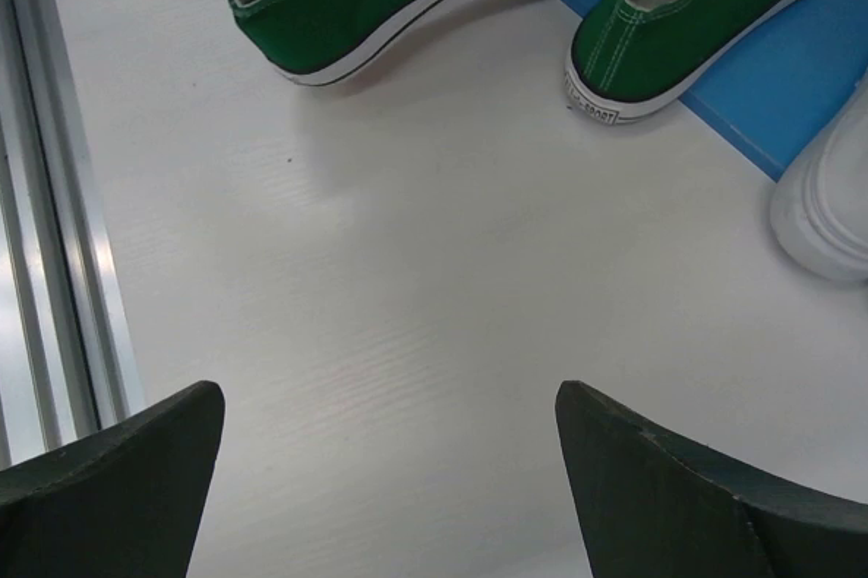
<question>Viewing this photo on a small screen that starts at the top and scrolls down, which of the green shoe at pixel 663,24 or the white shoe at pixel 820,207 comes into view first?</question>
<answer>the green shoe</answer>
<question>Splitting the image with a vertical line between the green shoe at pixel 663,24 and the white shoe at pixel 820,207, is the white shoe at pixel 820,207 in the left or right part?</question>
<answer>right</answer>
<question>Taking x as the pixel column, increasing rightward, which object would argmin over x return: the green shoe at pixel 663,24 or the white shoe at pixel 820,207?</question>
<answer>the green shoe</answer>
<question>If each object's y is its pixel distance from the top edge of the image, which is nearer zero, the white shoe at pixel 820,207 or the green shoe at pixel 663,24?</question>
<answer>the green shoe</answer>
